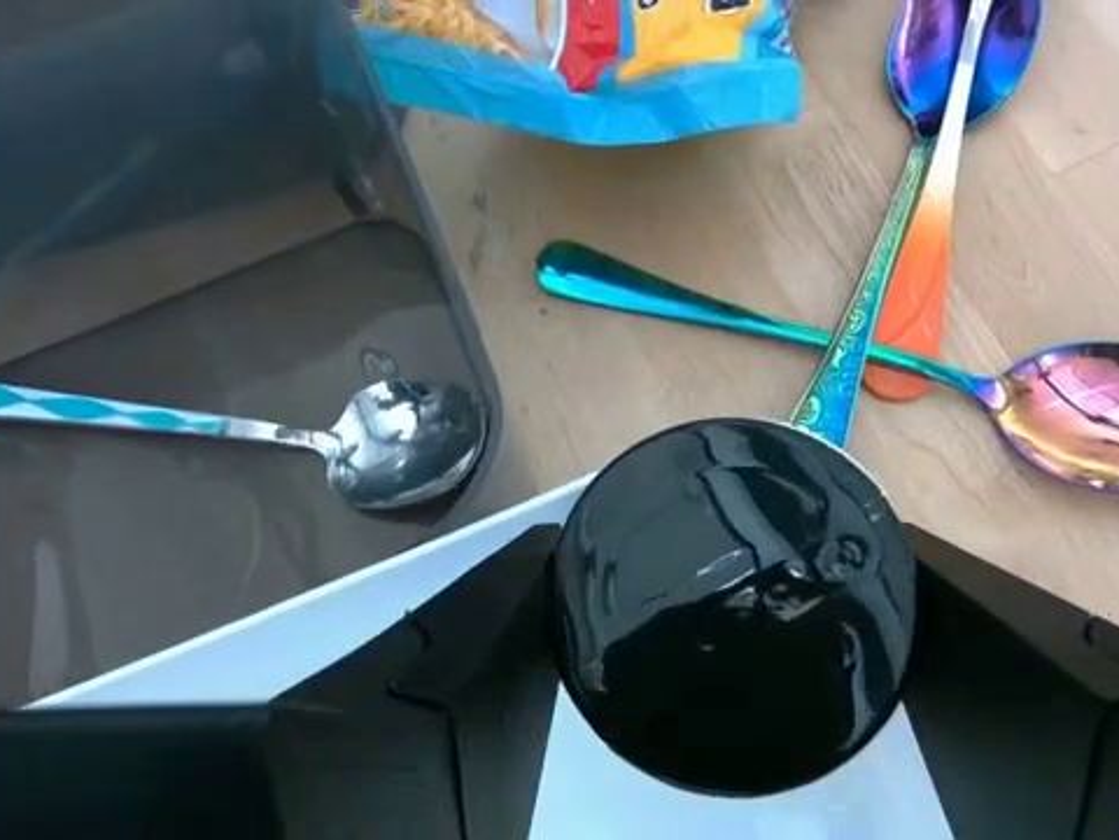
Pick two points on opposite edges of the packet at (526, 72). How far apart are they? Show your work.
Physical size ≈ 10.8 cm
Edges: (374, 72), (800, 72)
Apparent size = 800 − 374 = 426 px
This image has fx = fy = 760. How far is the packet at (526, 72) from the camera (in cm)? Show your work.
Depth = focal length × physical size ÷ apparent size = 760 × 10.8 ÷ 426 = 19.3 cm
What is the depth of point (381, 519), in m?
0.211
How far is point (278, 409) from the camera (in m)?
0.222
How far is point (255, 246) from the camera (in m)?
0.237
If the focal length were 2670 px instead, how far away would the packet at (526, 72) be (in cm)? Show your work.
Depth = focal length × physical size ÷ apparent size = 2670 × 10.8 ÷ 426 = 67.7 cm
